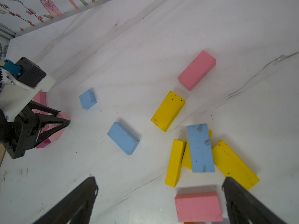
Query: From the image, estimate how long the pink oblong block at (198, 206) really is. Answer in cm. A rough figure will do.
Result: 6 centimeters end to end.
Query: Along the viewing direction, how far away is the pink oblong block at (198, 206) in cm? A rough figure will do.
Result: 18 centimeters from the camera.
